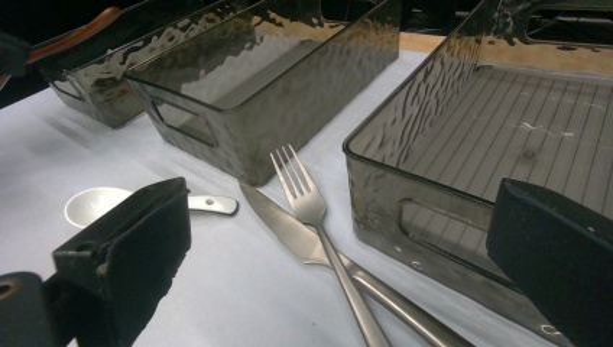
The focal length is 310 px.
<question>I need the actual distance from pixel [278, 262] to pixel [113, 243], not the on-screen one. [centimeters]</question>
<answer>~16 cm</answer>
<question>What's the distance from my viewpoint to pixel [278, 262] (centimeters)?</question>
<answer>Depth: 21 cm.</answer>
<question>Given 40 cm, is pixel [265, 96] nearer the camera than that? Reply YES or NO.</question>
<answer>YES</answer>
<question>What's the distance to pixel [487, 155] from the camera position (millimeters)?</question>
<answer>It's about 240 mm away.</answer>
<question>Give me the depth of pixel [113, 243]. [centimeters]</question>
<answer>The camera is 6 cm from pixel [113, 243].</answer>
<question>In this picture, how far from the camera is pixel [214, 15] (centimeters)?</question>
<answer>Roughly 41 cm.</answer>
